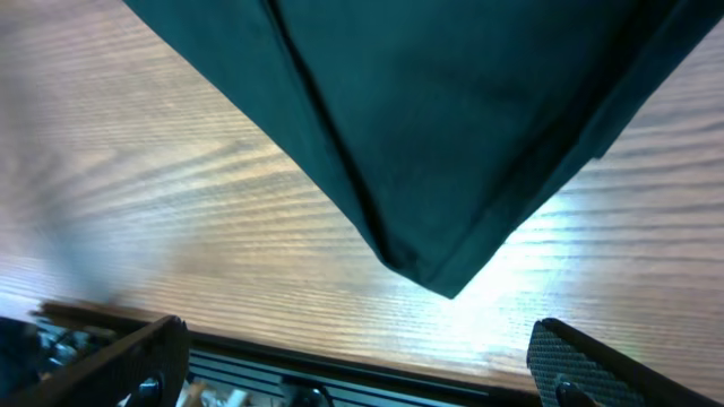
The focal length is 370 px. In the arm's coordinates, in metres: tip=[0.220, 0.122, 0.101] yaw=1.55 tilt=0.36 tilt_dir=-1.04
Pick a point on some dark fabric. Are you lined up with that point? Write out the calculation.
Dark fabric: at (441, 105)
Going straight down, the gripper lands at: (428, 147)
Error right in the picture ~ 0.004 m
Error up in the picture ~ 0.022 m
Picture right, in the arm's axes = (cos(yaw), sin(yaw)) = (cos(1.55), sin(1.55)) = (0.021, 1.000)
Picture up, in the arm's axes = (-sin(yaw), cos(yaw)) = (-1.000, 0.021)
Move = error right * picture right + error up * picture up = 0.004 * (0.021, 1.000) + 0.022 * (-1.000, 0.021) = (-0.022, 0.004) m
Goal = tip + move = (0.220, 0.122) + (-0.022, 0.004) = (0.198, 0.126) m
Distance to move = sqrt((-0.022)**2 + 0.004**2) = 0.022 m
Lined up (within 0.02 m)? 0.022 >= 0.02, so no
